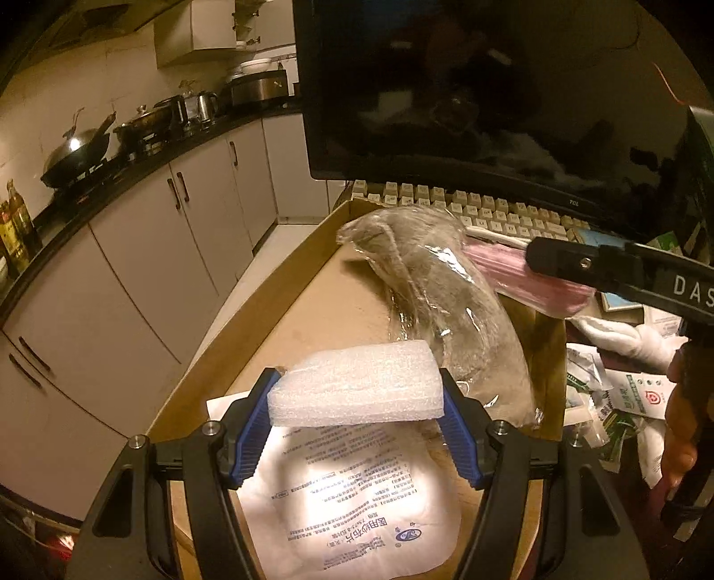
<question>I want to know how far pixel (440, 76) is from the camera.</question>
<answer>204 mm</answer>
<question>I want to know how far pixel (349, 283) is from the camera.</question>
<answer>226 mm</answer>
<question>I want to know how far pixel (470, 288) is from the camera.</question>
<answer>147 mm</answer>
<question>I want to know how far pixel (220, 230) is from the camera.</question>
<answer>1114 mm</answer>
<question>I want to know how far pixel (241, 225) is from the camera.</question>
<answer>1280 mm</answer>
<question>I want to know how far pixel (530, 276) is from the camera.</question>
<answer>131 mm</answer>
